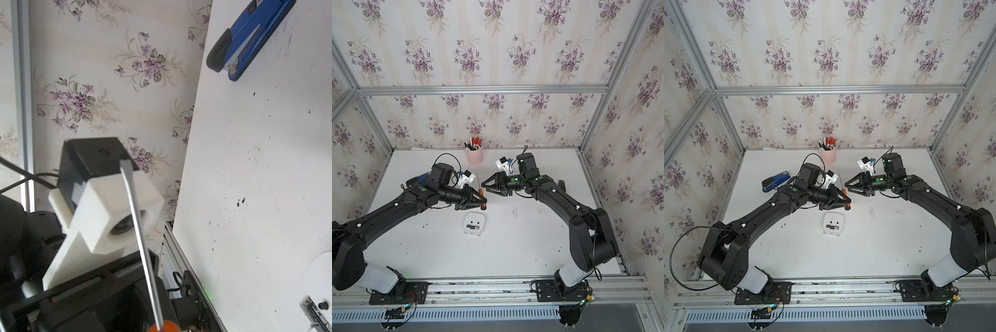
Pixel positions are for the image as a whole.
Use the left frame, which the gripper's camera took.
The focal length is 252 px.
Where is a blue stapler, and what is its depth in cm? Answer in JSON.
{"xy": [253, 27], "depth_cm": 36.7}
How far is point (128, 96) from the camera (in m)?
0.639
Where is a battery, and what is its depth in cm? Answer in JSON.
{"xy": [327, 330], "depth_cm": 23.6}
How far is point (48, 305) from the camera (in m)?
0.136
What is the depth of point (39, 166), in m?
0.648
